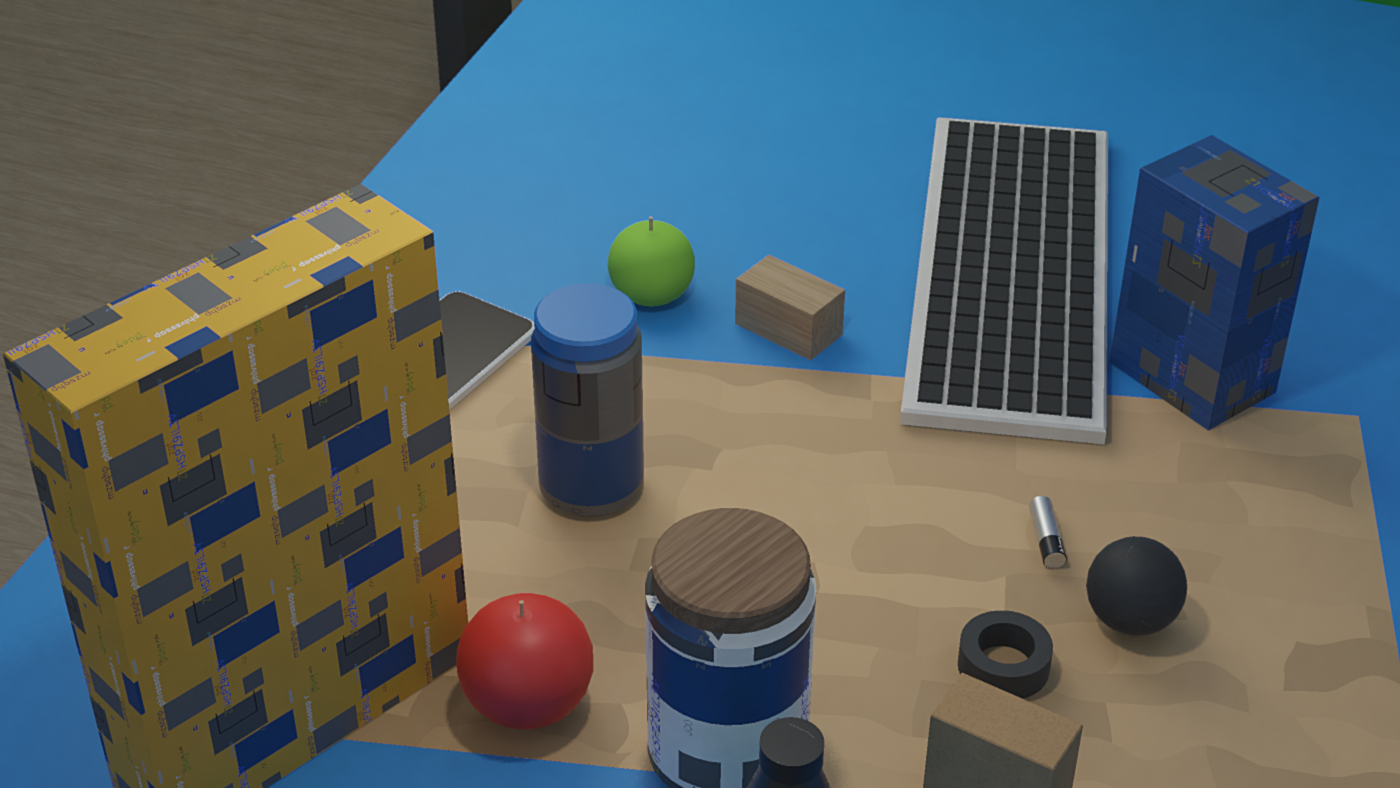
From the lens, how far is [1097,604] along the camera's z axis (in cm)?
122.0

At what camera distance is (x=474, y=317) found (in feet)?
4.786

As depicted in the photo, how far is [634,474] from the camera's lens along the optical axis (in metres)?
1.307

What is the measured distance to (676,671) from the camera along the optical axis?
3.547 ft

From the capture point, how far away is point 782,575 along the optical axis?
1069 millimetres

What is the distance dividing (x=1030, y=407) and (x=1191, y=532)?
133 millimetres

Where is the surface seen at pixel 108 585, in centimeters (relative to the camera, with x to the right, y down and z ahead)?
(-27.5, 8.9, 99.9)

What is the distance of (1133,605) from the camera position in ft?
3.952

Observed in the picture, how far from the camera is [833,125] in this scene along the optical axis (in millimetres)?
1666

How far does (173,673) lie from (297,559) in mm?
82

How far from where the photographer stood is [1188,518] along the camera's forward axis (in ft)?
4.323

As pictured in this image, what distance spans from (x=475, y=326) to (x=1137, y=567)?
487 millimetres

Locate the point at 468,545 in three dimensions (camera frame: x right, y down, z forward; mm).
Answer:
(-139, 91, 1296)

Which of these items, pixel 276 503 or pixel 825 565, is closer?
pixel 276 503

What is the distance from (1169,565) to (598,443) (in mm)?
337

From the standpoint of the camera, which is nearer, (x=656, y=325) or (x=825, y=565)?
(x=825, y=565)

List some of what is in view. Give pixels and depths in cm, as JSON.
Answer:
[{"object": "jar", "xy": [588, 399], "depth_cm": 125.1}, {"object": "ball", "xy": [1136, 586], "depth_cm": 120.3}]

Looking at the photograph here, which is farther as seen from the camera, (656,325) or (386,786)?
(656,325)
